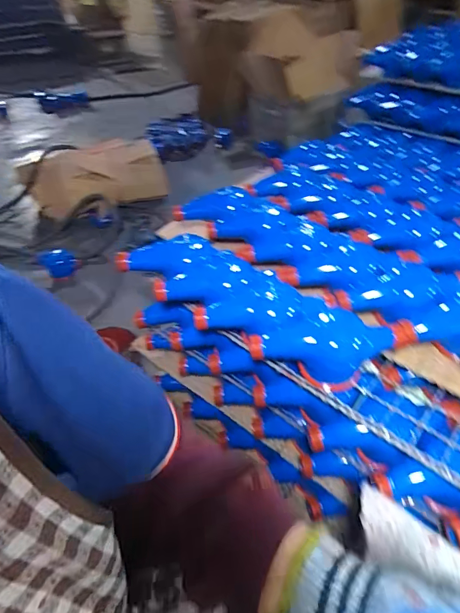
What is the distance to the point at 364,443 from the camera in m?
0.52

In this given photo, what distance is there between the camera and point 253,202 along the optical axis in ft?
2.36

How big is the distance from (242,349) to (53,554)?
42.3 centimetres

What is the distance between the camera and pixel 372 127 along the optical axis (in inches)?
41.05

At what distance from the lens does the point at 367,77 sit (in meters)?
1.08

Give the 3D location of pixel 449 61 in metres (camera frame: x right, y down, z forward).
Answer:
(0.561, -0.628, 0.942)

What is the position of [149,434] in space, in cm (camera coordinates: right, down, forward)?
(-5.7, 9.1, 30.5)

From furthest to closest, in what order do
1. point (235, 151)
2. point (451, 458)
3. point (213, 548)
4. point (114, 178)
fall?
point (235, 151) > point (114, 178) > point (451, 458) > point (213, 548)

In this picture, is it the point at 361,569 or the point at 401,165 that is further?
the point at 401,165

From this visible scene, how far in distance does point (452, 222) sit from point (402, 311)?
0.25 m

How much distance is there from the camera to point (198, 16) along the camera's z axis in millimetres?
2325

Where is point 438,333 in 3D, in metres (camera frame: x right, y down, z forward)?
(0.267, 0.034, 0.502)

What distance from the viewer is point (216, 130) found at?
209.9cm

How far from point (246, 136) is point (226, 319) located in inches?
72.94

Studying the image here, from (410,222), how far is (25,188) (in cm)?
145.3

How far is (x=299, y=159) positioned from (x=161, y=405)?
0.73 m

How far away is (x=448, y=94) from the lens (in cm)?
95.6

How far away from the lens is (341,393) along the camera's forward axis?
51.6cm

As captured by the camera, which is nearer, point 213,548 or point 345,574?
point 345,574

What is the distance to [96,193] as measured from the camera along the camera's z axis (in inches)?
58.52

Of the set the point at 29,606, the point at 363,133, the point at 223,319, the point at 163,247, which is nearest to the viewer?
the point at 29,606

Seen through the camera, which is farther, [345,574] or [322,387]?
[322,387]

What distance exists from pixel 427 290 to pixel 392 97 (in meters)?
0.71
